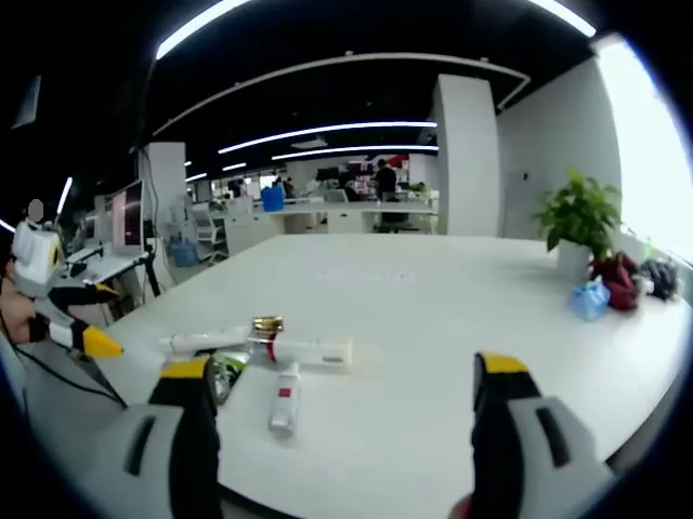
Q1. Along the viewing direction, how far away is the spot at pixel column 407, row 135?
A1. approximately 5.05 m

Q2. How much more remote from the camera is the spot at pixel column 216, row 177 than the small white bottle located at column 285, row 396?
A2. approximately 4.82 m

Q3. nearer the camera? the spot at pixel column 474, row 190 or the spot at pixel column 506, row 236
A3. the spot at pixel column 474, row 190

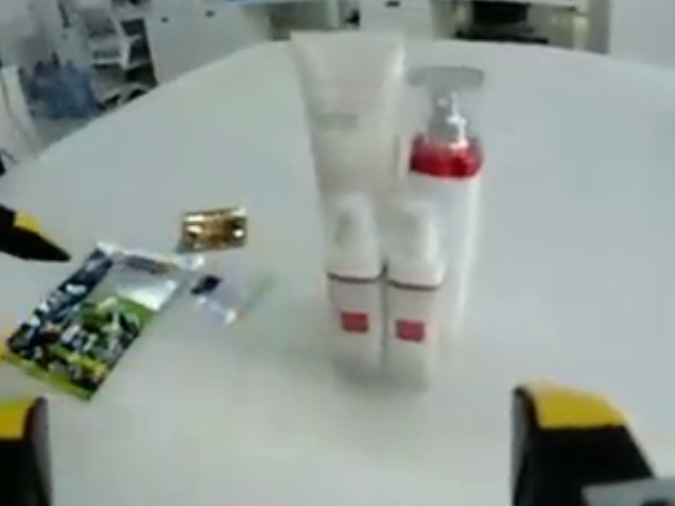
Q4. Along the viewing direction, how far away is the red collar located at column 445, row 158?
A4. approximately 0.22 m

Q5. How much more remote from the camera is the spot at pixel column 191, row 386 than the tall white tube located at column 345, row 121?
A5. approximately 0.04 m

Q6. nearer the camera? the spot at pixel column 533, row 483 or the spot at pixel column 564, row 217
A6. the spot at pixel column 533, row 483

